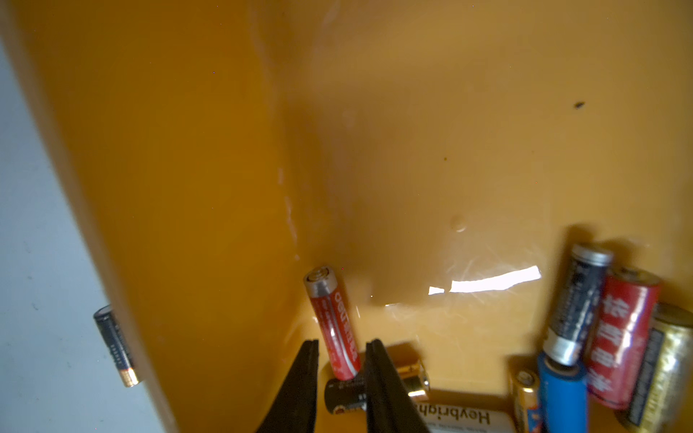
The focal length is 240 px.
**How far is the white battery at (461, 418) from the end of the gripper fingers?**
around 6.5 cm

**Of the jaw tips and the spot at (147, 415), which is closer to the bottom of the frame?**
the spot at (147, 415)

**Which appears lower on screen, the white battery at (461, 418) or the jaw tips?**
the white battery at (461, 418)

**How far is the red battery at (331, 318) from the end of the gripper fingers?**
around 1.3 cm

